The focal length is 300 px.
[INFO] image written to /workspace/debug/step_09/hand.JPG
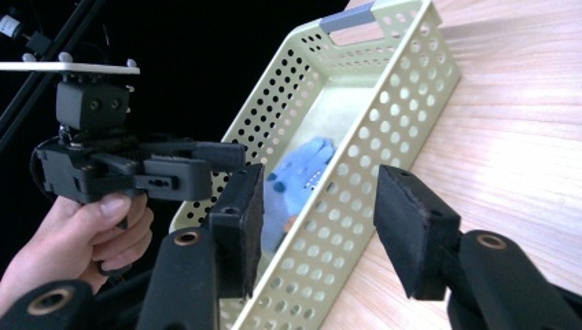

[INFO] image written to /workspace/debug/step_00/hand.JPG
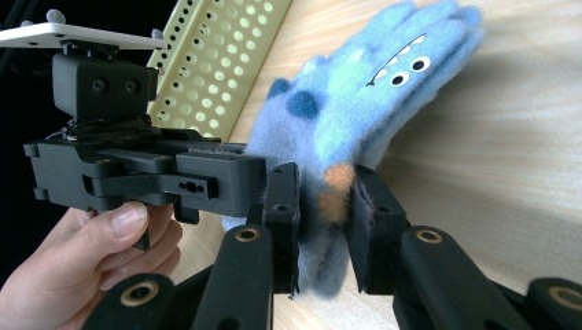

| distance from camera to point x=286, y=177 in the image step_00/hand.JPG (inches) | 3.5 |
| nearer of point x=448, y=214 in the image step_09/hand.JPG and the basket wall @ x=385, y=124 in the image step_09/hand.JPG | point x=448, y=214 in the image step_09/hand.JPG |
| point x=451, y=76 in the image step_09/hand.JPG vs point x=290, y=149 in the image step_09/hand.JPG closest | point x=451, y=76 in the image step_09/hand.JPG |
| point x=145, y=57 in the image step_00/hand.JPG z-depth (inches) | 36.1 |
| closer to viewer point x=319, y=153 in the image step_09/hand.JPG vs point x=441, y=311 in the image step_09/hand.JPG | point x=441, y=311 in the image step_09/hand.JPG |
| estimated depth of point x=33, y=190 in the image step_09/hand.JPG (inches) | 30.0 |
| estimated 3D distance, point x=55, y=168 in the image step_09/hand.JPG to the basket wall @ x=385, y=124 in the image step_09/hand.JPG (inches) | 9.0 |
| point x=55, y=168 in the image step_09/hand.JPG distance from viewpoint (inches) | 7.6 |
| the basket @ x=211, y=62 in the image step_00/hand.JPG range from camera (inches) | 11.3 |
